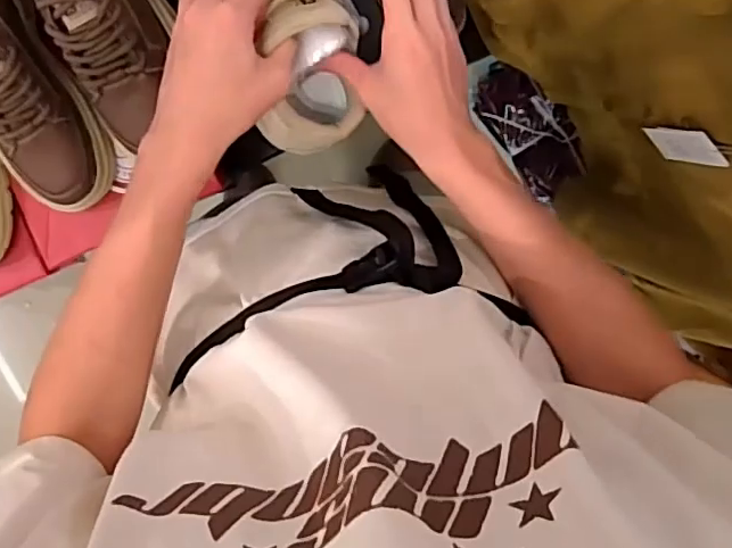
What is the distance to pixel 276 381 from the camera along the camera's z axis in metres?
0.40

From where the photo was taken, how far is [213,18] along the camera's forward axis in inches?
17.84

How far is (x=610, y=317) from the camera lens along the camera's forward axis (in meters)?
0.48

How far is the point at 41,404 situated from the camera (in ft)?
1.46

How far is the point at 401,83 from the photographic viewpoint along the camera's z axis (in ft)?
1.70

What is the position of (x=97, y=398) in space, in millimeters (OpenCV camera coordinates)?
(-180, 90, 451)

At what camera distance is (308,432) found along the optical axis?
1.188ft

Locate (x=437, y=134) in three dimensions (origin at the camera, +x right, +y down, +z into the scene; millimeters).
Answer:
(55, -105, 526)

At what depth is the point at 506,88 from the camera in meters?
1.38

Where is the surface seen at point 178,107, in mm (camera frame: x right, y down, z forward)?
(-129, -113, 462)

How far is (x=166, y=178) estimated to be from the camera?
45.3cm

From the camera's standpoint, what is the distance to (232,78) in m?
0.46
